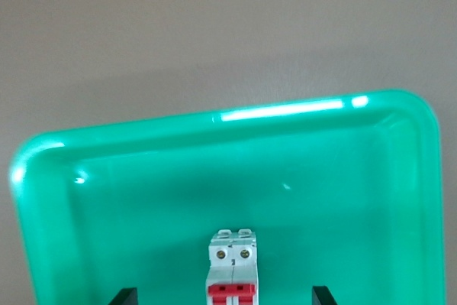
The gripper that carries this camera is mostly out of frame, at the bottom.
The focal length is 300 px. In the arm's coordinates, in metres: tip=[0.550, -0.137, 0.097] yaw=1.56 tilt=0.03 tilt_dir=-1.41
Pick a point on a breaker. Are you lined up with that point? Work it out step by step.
Breaker: at (231, 284)
Where the gripper would land: (231, 255)
Error right in the image ~ 0.001 m
Error up in the image ~ -0.011 m
Image right, in the arm's axes = (cos(yaw), sin(yaw)) = (cos(1.56), sin(1.56)) = (0.011, 1.000)
Image up, in the arm's axes = (-sin(yaw), cos(yaw)) = (-1.000, 0.011)
Move = error right * image right + error up * image up = 0.001 * (0.011, 1.000) + (-0.011) * (-1.000, 0.011) = (0.011, 0.001) m
Target = tip + move = (0.550, -0.137) + (0.011, 0.001) = (0.561, -0.136) m
Distance to move = sqrt(0.011**2 + 0.001**2) = 0.011 m
Lined up (within 0.02 m)? 0.011 < 0.02, so yes
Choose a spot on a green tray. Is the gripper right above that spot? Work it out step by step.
Green tray: at (333, 177)
Where the gripper would land: (231, 255)
Error right in the image ~ 0.085 m
Error up in the image ~ 0.054 m
Image right, in the arm's axes = (cos(yaw), sin(yaw)) = (cos(1.56), sin(1.56)) = (0.011, 1.000)
Image up, in the arm's axes = (-sin(yaw), cos(yaw)) = (-1.000, 0.011)
Move = error right * image right + error up * image up = 0.085 * (0.011, 1.000) + 0.054 * (-1.000, 0.011) = (-0.053, 0.086) m
Target = tip + move = (0.550, -0.137) + (-0.053, 0.086) = (0.497, -0.051) m
Distance to move = sqrt((-0.053)**2 + 0.086**2) = 0.101 m
Lined up (within 0.02 m)? 0.101 >= 0.02, so no
